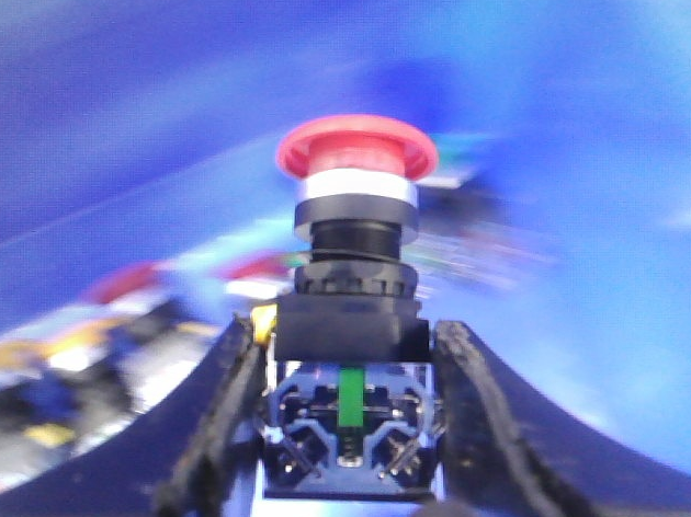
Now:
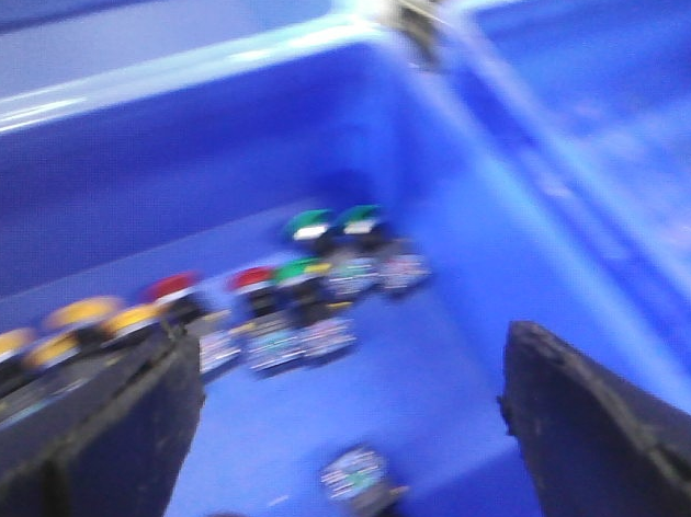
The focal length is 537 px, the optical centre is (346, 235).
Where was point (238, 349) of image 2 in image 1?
hidden
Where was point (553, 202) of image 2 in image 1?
out of view
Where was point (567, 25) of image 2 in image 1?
out of view
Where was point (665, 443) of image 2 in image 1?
on the gripper
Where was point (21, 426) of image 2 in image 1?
on the gripper
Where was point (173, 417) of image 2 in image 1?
on the gripper
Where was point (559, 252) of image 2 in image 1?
out of view
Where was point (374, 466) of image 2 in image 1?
out of view
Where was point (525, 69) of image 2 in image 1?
out of view
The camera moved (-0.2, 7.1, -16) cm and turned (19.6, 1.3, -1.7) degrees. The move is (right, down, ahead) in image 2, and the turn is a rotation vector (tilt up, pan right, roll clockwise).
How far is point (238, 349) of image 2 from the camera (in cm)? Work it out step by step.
Match in image 1: hidden, so can't triangulate
Depth by eye: about 38.8 cm
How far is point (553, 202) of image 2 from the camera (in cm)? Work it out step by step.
Match in image 1: out of view, so can't triangulate
Depth by eye: about 33.0 cm
